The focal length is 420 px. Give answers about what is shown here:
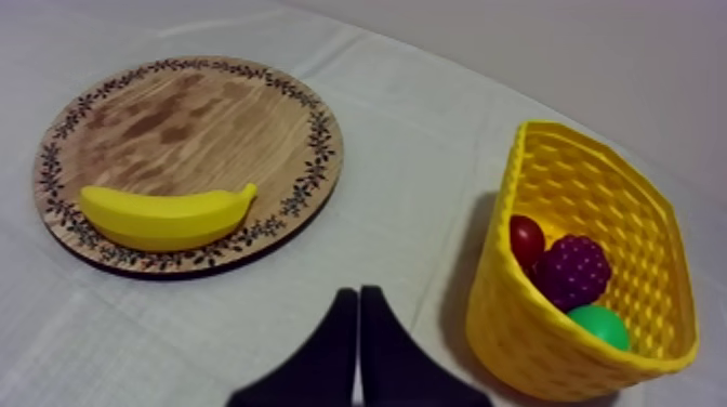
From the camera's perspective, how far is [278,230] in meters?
0.31

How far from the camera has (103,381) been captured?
0.683 ft

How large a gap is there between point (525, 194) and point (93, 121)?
0.43 metres

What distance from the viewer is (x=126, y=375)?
8.54 inches

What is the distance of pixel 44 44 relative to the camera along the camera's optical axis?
0.43 meters

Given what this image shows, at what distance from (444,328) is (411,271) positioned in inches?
2.10

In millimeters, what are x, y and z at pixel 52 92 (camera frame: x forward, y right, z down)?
(369, -373, -130)

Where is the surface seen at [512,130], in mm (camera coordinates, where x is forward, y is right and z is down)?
(509, 175, -94)

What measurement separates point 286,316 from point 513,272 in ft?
0.50

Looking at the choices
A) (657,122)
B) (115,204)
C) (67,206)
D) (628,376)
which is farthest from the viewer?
(657,122)

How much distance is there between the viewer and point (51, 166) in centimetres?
29.6

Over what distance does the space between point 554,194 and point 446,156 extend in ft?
0.40

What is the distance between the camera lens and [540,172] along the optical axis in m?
0.37

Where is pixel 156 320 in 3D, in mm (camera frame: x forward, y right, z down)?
(248, -146, 78)

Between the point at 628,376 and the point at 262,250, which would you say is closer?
the point at 628,376

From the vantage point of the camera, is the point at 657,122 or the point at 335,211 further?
the point at 657,122

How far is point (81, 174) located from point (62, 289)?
11.5cm

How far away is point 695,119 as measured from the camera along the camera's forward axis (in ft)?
1.67

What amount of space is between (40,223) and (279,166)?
0.723ft

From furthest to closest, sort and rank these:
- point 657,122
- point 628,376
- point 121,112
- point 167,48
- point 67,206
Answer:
point 657,122 > point 167,48 > point 121,112 > point 67,206 > point 628,376

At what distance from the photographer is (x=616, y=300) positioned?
0.33m

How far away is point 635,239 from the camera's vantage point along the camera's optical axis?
0.35 m

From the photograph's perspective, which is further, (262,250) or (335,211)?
(335,211)
